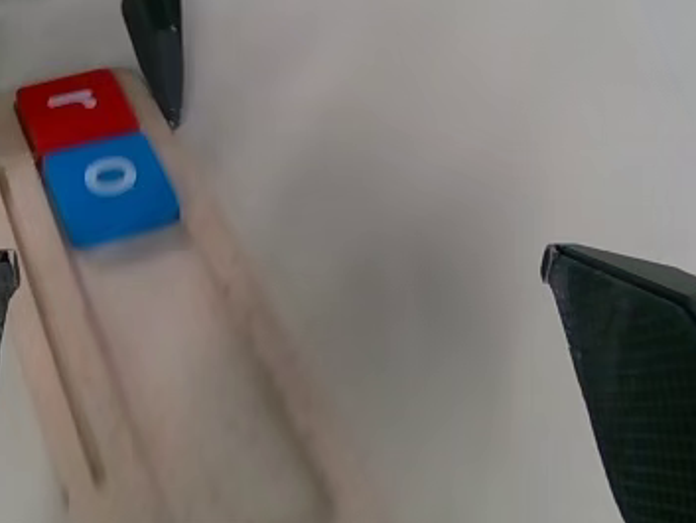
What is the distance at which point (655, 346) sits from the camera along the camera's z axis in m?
0.083

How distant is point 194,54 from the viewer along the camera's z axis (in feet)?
0.877

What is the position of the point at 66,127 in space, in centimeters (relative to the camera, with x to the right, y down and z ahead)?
(-8.7, -4.1, 23.1)

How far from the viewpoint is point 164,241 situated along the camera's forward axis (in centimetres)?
21.4

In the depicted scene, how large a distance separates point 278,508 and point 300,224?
8.1cm

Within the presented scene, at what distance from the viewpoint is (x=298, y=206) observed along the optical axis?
0.226 metres

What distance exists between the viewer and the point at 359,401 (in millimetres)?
192

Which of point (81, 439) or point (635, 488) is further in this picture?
point (81, 439)

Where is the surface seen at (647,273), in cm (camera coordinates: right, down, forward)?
(3.2, 0.1, 8.8)

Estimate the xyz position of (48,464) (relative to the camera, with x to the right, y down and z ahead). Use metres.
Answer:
(-0.069, 0.047, 0.175)

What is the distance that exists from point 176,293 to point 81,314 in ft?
0.083

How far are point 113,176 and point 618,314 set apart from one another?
6.51 inches

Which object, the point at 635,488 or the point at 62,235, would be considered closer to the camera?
the point at 635,488

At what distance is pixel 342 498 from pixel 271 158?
0.106 meters

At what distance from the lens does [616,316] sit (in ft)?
0.297

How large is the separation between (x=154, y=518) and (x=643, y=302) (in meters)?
0.122

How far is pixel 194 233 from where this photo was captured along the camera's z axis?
0.216m

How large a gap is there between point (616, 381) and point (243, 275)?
13.3 centimetres

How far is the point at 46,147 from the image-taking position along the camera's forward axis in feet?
0.739

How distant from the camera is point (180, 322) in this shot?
7.85 inches
